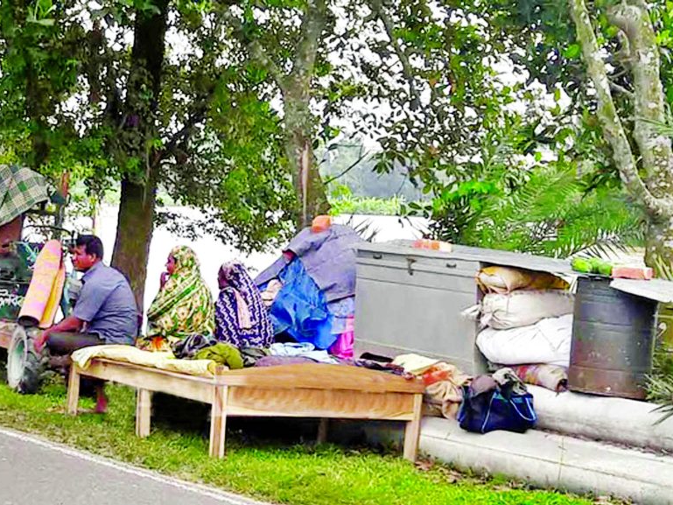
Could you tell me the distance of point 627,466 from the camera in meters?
8.00

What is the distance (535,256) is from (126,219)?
752 centimetres

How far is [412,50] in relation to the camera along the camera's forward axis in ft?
50.4

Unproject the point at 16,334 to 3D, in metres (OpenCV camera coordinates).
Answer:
(-3.10, 0.80, 11.49)

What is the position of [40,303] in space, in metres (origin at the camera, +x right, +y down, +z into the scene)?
(-2.89, 0.50, 11.61)

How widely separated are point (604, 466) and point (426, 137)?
840cm

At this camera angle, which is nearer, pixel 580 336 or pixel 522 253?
pixel 580 336

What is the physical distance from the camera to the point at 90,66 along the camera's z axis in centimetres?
1527

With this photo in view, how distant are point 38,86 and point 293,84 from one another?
3.78 m

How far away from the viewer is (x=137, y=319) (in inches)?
437

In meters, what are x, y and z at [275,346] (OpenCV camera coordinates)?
(-0.57, 0.87, 10.97)

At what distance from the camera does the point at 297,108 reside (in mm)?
13138

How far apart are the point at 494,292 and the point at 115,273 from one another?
3495 mm

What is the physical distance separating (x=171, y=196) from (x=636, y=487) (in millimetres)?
11447

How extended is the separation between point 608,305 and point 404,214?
4.99 metres

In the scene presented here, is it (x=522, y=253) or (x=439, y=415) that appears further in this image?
(x=522, y=253)

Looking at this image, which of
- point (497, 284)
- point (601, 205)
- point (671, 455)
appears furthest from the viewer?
point (601, 205)

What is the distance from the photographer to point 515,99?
15672 millimetres

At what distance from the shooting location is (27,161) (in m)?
16.1

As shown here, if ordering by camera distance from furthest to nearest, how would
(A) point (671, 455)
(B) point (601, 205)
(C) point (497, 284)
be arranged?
(B) point (601, 205), (C) point (497, 284), (A) point (671, 455)

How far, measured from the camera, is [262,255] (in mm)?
18915

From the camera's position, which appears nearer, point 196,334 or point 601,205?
point 196,334

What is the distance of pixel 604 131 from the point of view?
1059 cm
